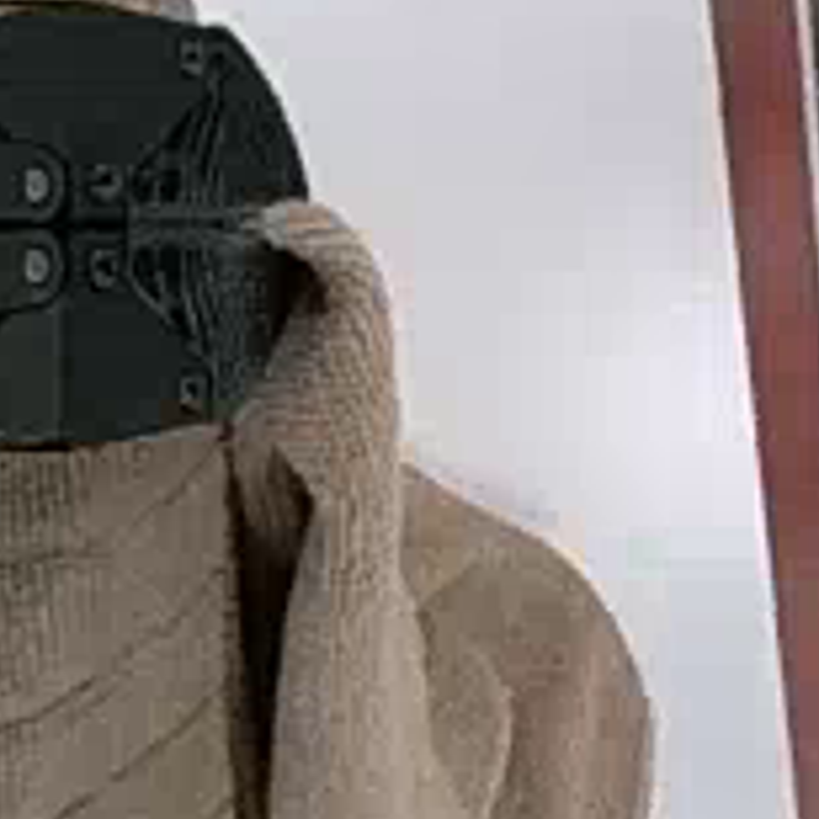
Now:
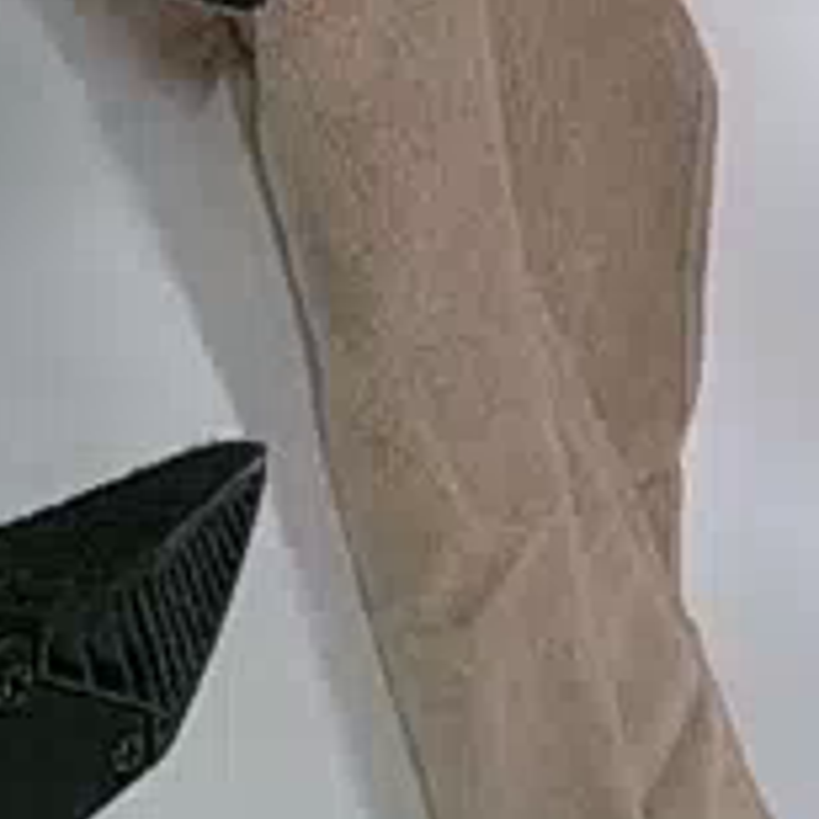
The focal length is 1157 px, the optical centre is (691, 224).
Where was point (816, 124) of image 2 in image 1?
[683, 697]
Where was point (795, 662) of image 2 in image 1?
out of view
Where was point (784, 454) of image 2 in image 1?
out of view
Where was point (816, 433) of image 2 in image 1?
out of view
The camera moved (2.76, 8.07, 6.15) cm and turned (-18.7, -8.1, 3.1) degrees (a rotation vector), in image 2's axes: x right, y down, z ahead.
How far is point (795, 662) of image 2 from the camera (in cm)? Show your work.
In image 1: out of view, so can't triangulate
Depth by eye ≈ 53.7 cm
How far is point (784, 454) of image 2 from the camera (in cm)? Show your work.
In image 1: out of view, so can't triangulate
Depth by eye ≈ 51.5 cm
